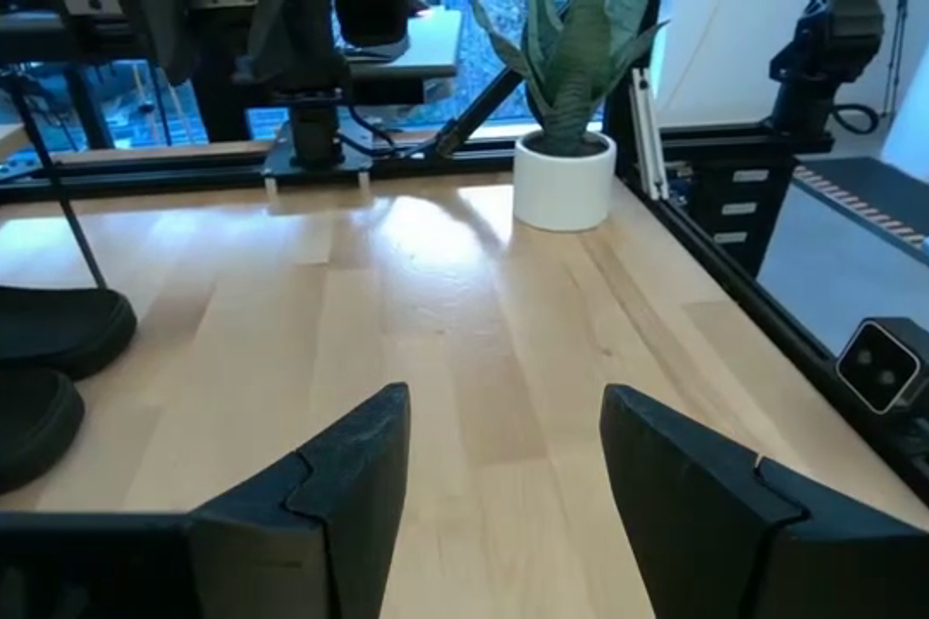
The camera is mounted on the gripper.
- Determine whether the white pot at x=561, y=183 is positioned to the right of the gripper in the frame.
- yep
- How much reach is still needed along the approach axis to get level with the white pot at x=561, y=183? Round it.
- 43 cm
